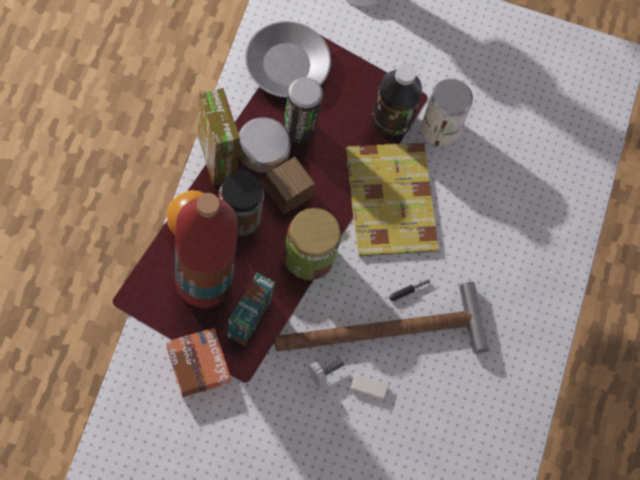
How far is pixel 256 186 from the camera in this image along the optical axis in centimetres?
228.4

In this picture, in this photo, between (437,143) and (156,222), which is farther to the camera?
(156,222)

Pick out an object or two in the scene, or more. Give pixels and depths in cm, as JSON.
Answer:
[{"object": "plug", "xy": [407, 290], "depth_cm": 235.0}, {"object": "box", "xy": [250, 309], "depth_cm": 224.2}]

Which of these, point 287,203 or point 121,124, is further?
point 121,124

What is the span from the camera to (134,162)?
3225 mm

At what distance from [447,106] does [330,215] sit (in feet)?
0.86

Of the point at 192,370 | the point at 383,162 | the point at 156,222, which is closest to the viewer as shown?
the point at 192,370

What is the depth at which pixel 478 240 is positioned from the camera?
240.6cm

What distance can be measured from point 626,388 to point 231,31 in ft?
3.82

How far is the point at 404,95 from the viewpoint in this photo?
7.666 ft

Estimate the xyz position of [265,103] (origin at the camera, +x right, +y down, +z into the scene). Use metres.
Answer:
(-0.089, -0.224, 2.461)

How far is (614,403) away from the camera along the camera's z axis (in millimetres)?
3123

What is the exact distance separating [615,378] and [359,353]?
3.285 feet

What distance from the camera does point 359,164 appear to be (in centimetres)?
242.5

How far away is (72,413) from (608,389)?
1.10 metres

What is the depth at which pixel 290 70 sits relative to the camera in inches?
97.73

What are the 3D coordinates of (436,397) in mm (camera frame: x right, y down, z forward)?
(179, 241, 2304)

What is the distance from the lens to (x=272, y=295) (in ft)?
7.60
